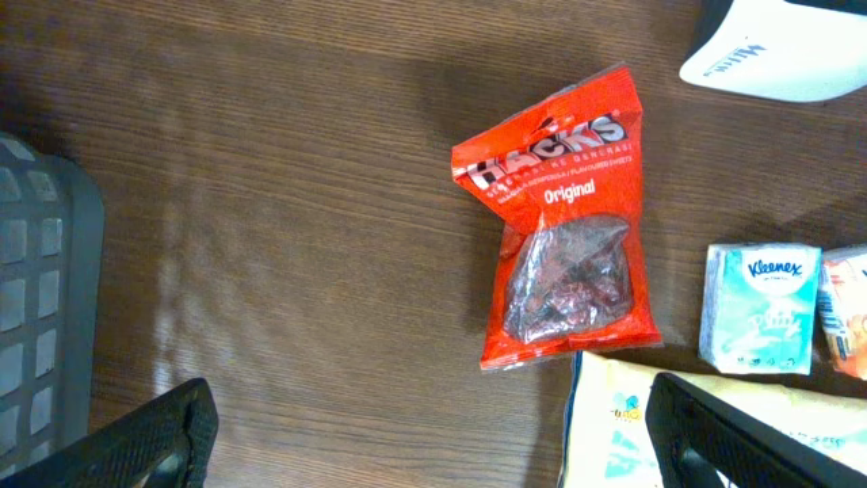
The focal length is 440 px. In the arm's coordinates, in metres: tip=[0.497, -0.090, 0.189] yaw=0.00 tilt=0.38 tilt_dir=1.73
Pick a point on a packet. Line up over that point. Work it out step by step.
Packet: pixel (549, 168)
Going straight down, the gripper lands at: (451, 272)
Error right in the image: about 0.051 m
Error up in the image: about 0.061 m
Image right, in the arm's axes = (cos(yaw), sin(yaw)) = (cos(0.00), sin(0.00)) = (1.000, 0.000)
Image up, in the arm's axes = (-sin(yaw), cos(yaw)) = (0.000, 1.000)
Move = error right * image right + error up * image up = 0.051 * (1.000, 0.000) + 0.061 * (0.000, 1.000) = (0.051, 0.061) m
Goal = tip + move = (0.497, -0.090) + (0.051, 0.061) = (0.548, -0.029) m
Length of the move = sqrt(0.051^2 + 0.061^2) = 0.080 m
Already lined up (within 0.02 m)? 0.080 >= 0.02, so no
